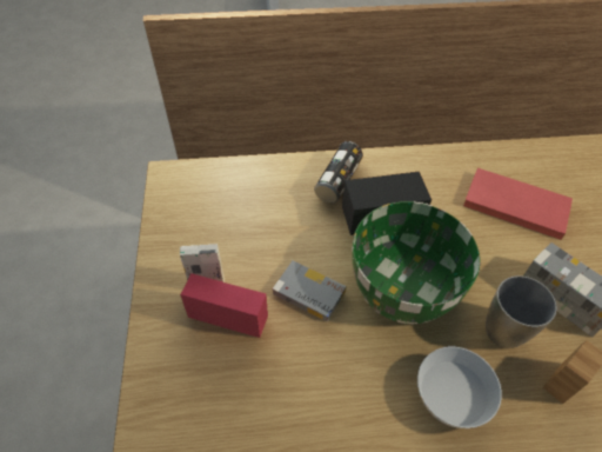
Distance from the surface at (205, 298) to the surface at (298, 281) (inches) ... 7 inches
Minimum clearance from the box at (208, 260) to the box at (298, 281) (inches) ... 3 inches
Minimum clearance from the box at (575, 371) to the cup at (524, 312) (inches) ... 2 inches
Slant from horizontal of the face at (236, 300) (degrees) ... 0 degrees
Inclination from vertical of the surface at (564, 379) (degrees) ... 0 degrees
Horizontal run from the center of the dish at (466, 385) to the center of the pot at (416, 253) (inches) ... 8 inches
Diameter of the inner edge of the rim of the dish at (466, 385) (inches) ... 5 inches
